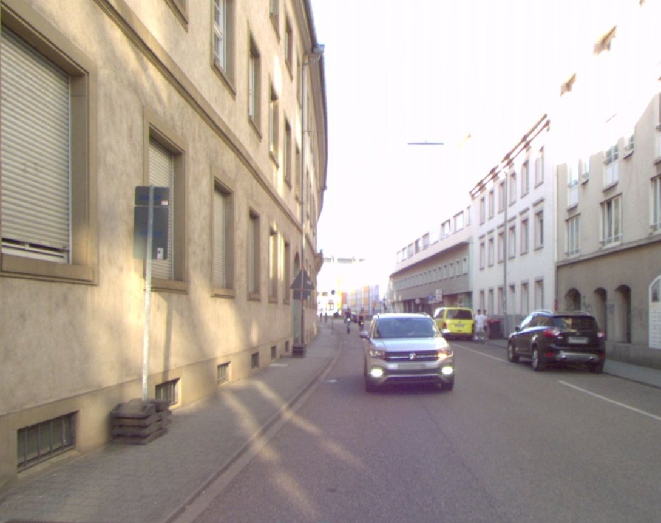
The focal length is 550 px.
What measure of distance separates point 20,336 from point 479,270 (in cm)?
3402

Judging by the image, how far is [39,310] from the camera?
17.5 feet

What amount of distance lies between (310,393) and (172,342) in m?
4.25

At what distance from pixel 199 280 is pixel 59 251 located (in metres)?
3.81

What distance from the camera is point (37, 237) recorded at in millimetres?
5675

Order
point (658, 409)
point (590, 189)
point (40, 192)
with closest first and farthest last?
point (40, 192) < point (658, 409) < point (590, 189)

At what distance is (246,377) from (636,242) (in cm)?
1160

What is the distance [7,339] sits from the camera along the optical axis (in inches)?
192

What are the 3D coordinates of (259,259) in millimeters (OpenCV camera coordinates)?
(-1758, 1, 14712)

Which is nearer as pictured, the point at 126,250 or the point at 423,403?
the point at 126,250

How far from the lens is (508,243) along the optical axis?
29.7 m

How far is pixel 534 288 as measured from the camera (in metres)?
25.2

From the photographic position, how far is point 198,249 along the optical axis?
9.68m

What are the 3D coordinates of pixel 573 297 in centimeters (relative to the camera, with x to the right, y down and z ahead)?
(972, 144, 2109)

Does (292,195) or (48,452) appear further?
(292,195)

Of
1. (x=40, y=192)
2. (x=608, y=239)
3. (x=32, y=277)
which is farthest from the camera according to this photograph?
(x=608, y=239)

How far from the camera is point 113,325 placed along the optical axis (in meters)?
6.71

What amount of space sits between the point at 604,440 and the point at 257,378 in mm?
8550

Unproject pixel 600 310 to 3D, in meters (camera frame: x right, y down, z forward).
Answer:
(9.40, 1.71, 18.25)

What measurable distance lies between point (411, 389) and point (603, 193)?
466 inches

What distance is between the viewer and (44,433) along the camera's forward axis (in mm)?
5242

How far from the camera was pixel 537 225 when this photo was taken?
2514 cm

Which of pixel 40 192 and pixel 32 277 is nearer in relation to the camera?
pixel 32 277
